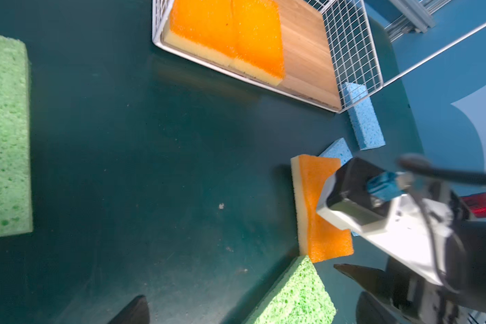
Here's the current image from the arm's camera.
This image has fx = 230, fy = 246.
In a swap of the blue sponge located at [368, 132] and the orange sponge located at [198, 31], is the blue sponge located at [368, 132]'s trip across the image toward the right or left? Left
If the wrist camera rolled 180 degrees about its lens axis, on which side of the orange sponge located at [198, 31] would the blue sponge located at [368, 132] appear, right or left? Left
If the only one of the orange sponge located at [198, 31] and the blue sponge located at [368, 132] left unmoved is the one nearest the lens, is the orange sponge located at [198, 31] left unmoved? Yes
